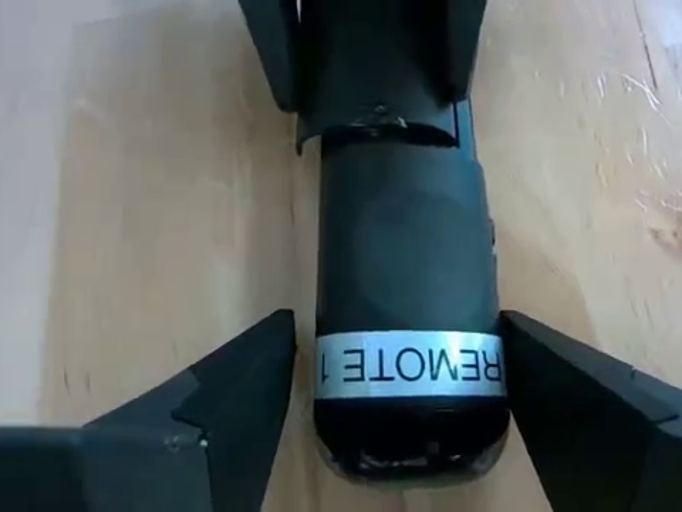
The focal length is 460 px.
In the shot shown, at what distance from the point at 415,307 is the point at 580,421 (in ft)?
0.109

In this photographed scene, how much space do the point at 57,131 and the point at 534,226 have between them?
5.61 inches

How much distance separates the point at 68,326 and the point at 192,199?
0.148 feet

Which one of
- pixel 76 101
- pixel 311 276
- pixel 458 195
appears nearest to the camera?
pixel 458 195

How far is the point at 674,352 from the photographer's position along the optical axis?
4.00 inches

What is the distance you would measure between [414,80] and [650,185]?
69 mm

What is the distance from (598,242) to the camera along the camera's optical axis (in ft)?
0.370

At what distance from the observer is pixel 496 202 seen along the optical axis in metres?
0.120

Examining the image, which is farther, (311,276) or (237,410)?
(311,276)

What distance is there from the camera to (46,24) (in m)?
0.161

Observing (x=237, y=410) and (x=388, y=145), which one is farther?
(x=388, y=145)

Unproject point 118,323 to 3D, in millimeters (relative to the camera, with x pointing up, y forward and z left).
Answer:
(-17, 119, 56)

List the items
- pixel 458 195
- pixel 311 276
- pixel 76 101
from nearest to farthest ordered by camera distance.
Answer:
1. pixel 458 195
2. pixel 311 276
3. pixel 76 101

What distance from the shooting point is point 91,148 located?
0.140 meters

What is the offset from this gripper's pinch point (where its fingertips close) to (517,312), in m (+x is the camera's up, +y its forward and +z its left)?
(0.005, 0.001, -0.027)

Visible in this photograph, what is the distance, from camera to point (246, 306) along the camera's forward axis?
0.384 feet

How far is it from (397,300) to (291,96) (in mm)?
58

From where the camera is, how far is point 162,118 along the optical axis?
0.142 meters

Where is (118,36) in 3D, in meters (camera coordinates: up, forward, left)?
(0.073, 0.156, 0.074)

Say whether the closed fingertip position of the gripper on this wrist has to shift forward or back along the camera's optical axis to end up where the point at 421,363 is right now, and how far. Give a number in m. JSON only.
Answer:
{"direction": "back", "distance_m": 0.025}

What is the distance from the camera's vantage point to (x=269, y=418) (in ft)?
0.278

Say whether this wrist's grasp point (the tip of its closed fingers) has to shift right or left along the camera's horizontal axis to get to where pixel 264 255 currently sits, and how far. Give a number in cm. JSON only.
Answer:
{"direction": "left", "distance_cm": 3.6}

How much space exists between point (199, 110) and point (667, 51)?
0.141 m

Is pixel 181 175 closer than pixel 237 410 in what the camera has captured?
No

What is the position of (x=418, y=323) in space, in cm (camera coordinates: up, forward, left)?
(-1.3, 8.6, -1.5)

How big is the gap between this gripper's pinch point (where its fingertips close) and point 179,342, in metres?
0.056

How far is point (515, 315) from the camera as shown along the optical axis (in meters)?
0.103
